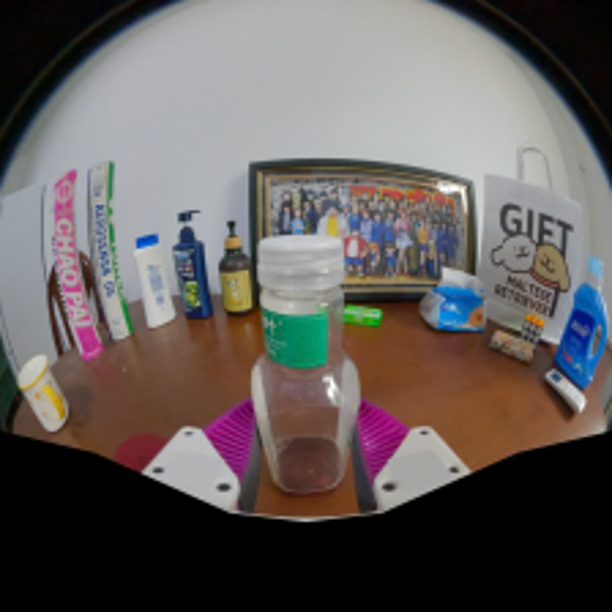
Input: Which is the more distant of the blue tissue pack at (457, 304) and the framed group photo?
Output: framed group photo
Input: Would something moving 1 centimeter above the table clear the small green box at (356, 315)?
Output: No
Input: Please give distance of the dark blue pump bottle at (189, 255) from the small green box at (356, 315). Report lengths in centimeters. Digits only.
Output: 36.1
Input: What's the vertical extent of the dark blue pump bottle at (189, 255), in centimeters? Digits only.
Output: 17.9
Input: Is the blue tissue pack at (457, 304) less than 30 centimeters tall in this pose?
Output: Yes
